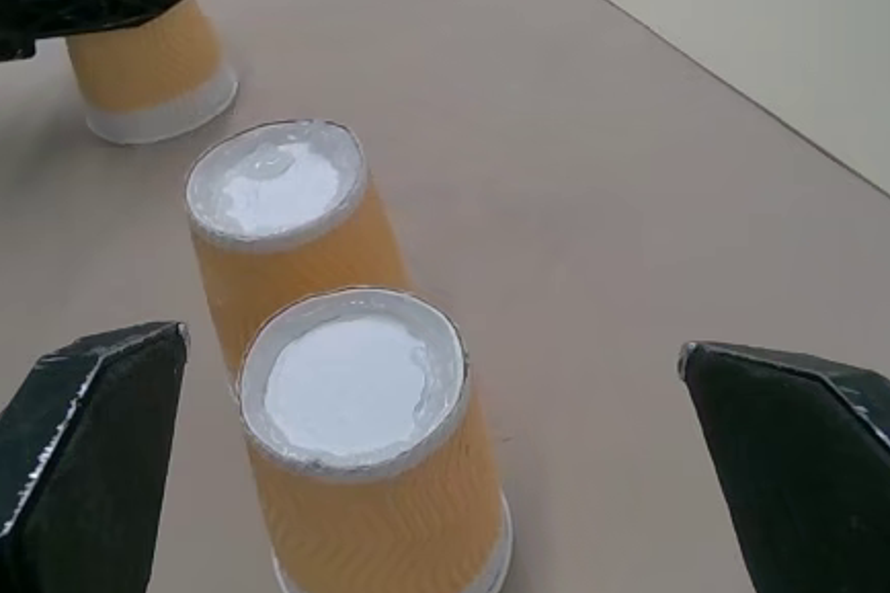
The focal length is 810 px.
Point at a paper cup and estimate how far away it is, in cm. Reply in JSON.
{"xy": [361, 419], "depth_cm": 17.3}
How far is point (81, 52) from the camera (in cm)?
36.7
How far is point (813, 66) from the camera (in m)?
0.362
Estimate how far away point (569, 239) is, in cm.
31.1
